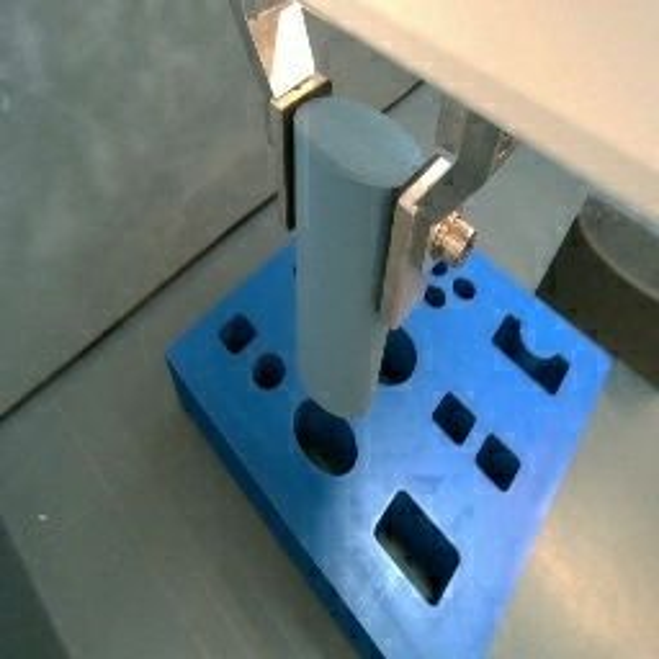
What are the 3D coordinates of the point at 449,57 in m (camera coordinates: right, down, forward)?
(0.023, -0.037, 0.072)

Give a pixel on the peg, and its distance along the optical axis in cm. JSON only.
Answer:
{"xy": [343, 284], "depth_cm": 13.8}

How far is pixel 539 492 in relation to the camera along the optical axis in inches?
9.53

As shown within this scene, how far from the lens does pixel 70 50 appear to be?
0.310m

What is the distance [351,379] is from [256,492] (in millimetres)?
115

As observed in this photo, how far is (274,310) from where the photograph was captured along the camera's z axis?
29.5cm

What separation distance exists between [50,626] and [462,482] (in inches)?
9.93

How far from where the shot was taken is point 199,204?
375 mm

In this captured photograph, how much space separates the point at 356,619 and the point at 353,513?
0.041 meters

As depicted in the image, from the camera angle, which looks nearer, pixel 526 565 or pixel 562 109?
pixel 562 109

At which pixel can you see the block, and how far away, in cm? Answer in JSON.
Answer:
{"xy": [426, 529], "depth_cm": 23.9}

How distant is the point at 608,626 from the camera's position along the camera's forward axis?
0.840 ft

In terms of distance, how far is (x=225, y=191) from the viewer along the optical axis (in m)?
0.391

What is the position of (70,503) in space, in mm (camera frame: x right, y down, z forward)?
(-170, 87, 270)

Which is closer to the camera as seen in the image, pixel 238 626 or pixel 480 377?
pixel 238 626

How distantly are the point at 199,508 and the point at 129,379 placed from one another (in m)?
0.102

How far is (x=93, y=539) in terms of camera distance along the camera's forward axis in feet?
0.855

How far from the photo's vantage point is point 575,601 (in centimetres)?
26.1

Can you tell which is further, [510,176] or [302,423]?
[510,176]
